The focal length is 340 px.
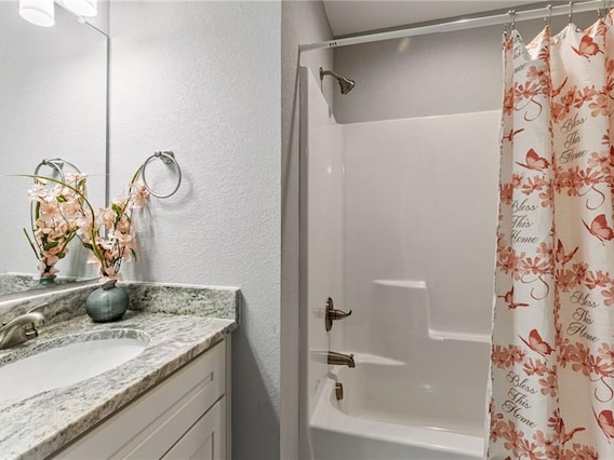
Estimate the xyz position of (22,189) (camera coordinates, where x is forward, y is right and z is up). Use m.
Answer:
(1.00, -0.87, 0.12)

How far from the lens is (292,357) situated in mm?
1180

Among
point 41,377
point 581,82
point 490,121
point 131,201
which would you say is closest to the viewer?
point 41,377

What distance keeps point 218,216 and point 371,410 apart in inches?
61.3

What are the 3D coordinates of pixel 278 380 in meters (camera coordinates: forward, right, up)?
(1.05, -0.09, -0.47)

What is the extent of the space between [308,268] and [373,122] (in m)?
1.25

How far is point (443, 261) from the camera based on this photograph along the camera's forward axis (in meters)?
2.02

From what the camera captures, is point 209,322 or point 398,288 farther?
point 398,288

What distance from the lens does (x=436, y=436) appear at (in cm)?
116

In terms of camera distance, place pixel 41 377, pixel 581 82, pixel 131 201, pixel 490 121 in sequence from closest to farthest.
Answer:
pixel 41 377 → pixel 581 82 → pixel 131 201 → pixel 490 121

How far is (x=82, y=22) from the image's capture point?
118 cm

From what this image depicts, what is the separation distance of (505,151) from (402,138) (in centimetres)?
111

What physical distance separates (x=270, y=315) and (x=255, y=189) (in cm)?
40

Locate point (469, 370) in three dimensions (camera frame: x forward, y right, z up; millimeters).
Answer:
(1913, 903, -786)

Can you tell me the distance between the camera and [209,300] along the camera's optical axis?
42.8 inches

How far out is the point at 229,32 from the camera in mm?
1106

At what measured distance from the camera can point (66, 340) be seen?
2.97 ft

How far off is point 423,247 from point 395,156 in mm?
586

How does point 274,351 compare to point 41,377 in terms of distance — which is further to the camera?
point 274,351

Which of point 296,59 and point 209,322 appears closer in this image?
point 209,322

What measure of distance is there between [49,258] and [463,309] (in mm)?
2002

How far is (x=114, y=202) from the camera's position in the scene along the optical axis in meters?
1.13

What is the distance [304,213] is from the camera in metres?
1.29
